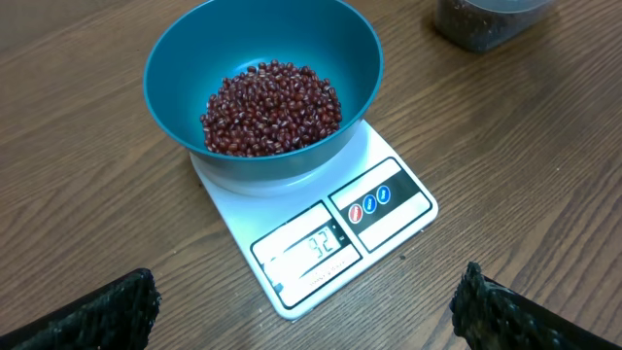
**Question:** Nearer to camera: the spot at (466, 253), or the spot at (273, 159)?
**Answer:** the spot at (273, 159)

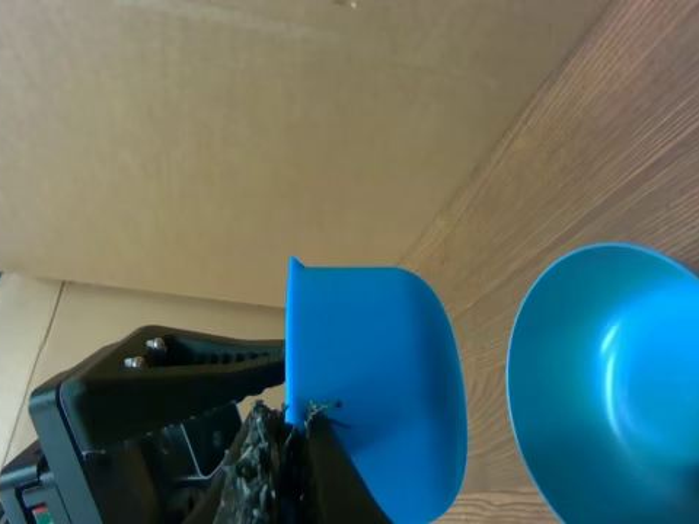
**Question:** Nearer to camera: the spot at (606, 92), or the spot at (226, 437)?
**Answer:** the spot at (226, 437)

